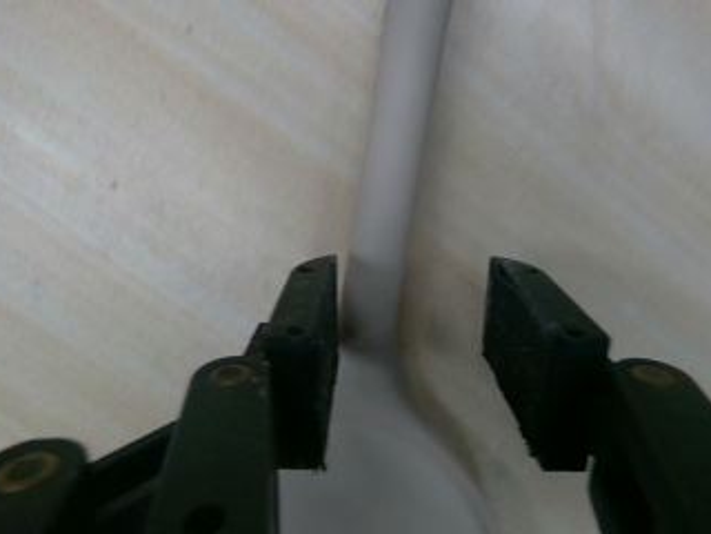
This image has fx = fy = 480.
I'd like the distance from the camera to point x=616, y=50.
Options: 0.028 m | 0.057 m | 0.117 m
0.117 m

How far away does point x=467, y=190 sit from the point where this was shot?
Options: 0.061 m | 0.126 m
0.126 m

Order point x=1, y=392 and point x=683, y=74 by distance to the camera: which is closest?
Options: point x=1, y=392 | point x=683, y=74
point x=683, y=74

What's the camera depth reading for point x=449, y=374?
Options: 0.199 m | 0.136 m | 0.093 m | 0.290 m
0.136 m

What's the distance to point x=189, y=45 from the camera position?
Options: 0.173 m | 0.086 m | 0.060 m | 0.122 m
0.122 m

